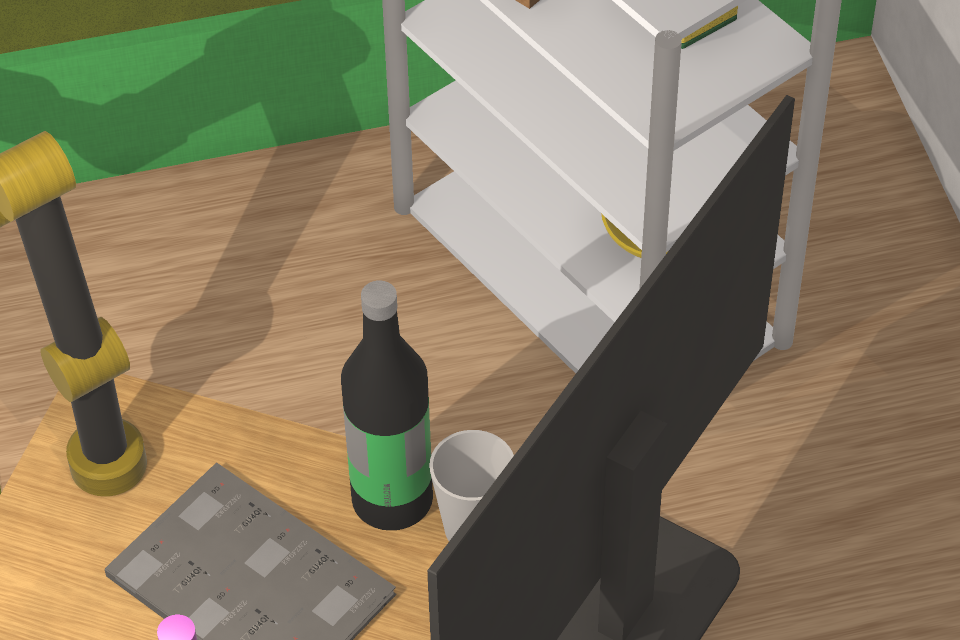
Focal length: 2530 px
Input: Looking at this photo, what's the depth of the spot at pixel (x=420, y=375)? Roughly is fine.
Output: Estimated at 2.2 m.
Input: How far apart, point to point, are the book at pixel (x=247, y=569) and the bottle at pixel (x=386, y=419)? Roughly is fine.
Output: roughly 0.2 m
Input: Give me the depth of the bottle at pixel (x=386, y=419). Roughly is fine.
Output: Somewhere near 2.2 m.
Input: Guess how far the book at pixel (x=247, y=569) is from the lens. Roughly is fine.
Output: I'd say 2.3 m.
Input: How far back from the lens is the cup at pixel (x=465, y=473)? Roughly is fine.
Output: The cup at pixel (x=465, y=473) sits about 2.3 m away.
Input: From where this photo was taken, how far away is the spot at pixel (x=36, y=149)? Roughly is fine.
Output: About 2.1 m.
